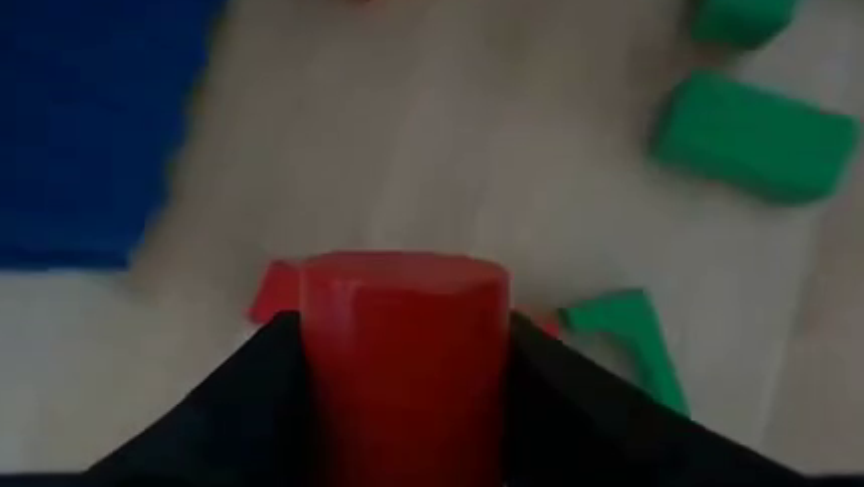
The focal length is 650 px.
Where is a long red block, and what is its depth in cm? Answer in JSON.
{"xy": [402, 308], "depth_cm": 7.4}
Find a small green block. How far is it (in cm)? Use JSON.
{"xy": [742, 135], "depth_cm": 23.3}
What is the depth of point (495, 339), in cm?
8.0
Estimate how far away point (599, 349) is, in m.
0.258
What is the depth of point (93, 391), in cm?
29.8
